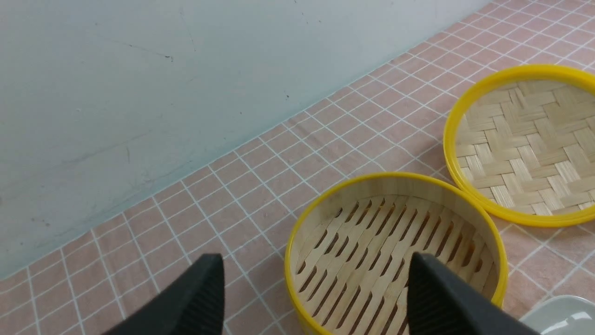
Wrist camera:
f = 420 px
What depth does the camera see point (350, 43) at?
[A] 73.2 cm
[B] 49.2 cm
A
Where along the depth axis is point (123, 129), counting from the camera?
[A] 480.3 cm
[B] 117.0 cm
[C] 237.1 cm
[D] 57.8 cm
D
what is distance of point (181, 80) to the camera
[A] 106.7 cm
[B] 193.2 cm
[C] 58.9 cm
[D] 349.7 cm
C
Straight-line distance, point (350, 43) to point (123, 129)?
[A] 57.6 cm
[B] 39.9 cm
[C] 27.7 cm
B
